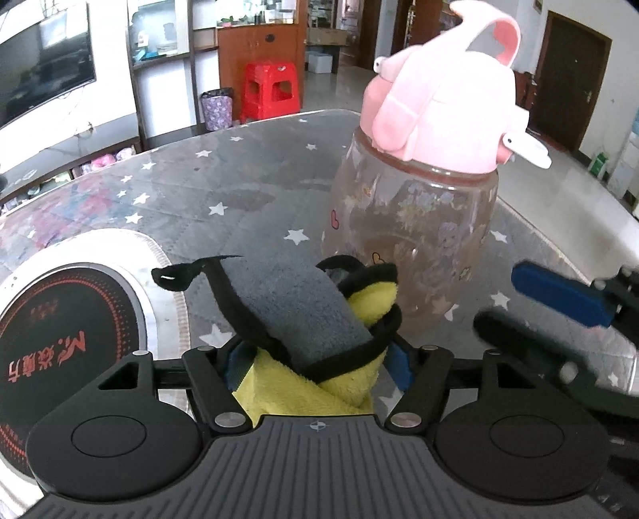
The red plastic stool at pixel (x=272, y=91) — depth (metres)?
1.79 meters

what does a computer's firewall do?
filters network traffic

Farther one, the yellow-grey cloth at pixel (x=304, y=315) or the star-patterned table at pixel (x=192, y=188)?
The star-patterned table

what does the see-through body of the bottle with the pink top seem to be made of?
clear plastic or glass

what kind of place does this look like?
a room in a home

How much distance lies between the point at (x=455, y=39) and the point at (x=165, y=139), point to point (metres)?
2.13 meters

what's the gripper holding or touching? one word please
cloth

